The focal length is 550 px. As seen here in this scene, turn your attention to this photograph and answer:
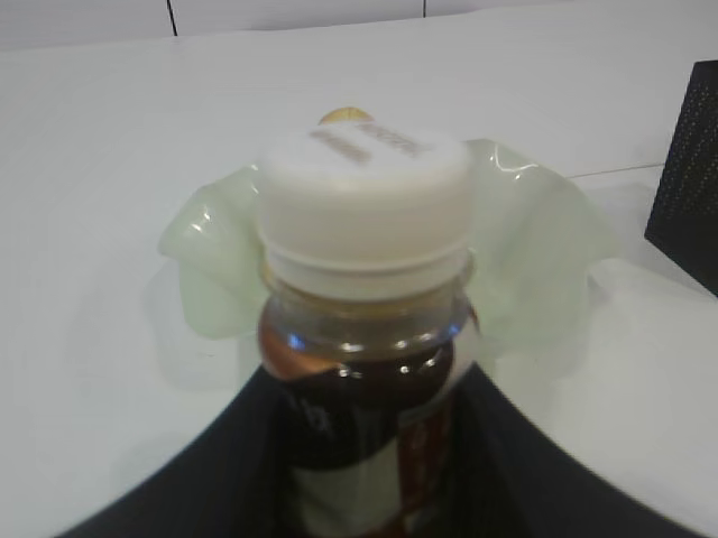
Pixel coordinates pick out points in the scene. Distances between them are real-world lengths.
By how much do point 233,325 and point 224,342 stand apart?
3.2 cm

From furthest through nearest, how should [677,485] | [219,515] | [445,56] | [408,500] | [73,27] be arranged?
[73,27]
[445,56]
[677,485]
[408,500]
[219,515]

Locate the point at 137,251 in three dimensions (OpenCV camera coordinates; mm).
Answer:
(-145, 0, 363)

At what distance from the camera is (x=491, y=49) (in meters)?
0.711

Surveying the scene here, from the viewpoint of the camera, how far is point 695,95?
0.926ft

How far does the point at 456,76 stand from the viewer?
0.628 meters

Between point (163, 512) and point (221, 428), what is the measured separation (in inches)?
0.89

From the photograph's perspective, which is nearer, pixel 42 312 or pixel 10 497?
pixel 10 497

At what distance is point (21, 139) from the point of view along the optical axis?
530mm

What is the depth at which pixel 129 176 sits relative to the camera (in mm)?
453

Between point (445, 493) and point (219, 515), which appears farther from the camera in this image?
point (445, 493)

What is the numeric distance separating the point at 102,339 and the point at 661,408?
274 mm

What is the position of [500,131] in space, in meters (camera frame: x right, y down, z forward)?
(0.127, -0.107, 0.494)

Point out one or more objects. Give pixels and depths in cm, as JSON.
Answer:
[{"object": "pen holder", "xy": [687, 179], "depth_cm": 29.8}, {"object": "plate", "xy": [528, 257], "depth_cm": 29.3}]

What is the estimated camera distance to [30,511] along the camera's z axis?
21.6 cm

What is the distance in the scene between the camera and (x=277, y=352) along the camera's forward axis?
8.2 centimetres

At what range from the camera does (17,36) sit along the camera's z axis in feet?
2.614

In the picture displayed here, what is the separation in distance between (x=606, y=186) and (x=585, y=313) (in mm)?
148
